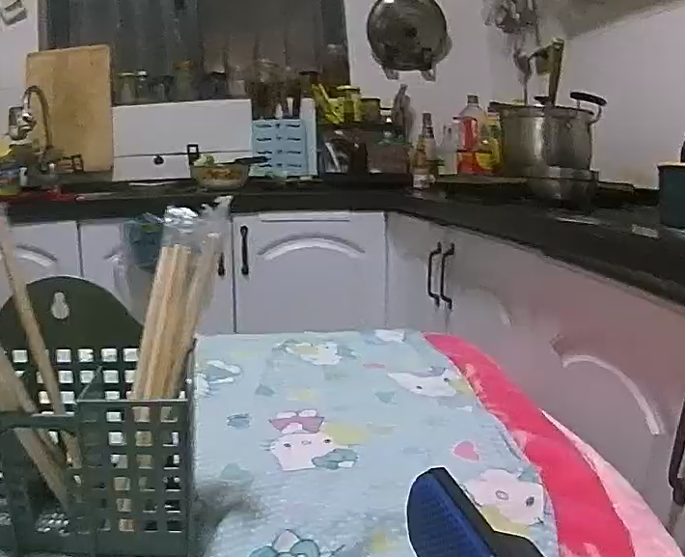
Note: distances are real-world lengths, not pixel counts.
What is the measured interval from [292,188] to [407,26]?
0.756m

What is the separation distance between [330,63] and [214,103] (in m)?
0.447

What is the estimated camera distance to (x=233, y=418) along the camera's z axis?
1.722ft

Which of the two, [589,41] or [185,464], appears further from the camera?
[589,41]

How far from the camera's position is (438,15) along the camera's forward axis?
1993mm

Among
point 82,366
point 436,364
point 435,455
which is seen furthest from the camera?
point 436,364

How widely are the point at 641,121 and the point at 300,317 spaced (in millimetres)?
1032

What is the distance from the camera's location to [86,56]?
1.866m

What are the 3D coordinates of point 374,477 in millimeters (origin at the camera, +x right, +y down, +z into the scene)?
(29, 146, 427)

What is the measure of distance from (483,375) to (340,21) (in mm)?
1740

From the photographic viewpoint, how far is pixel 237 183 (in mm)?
1850

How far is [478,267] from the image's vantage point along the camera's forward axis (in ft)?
3.280

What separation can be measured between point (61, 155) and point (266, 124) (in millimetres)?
720

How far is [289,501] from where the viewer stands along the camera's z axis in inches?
15.07

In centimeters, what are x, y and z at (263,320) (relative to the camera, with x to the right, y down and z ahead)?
(-21.0, 11.0, 157.3)

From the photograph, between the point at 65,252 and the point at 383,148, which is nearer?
the point at 65,252

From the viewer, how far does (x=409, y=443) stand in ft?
1.591

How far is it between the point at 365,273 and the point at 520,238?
797 mm

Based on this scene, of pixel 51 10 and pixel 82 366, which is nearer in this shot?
pixel 82 366

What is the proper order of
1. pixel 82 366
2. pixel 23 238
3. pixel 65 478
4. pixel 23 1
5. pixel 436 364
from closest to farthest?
pixel 65 478 < pixel 82 366 < pixel 436 364 < pixel 23 238 < pixel 23 1

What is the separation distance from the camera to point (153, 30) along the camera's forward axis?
6.767ft

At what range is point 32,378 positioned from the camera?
0.339 meters

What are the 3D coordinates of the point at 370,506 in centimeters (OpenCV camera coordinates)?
(2.5, 15.0, 37.8)
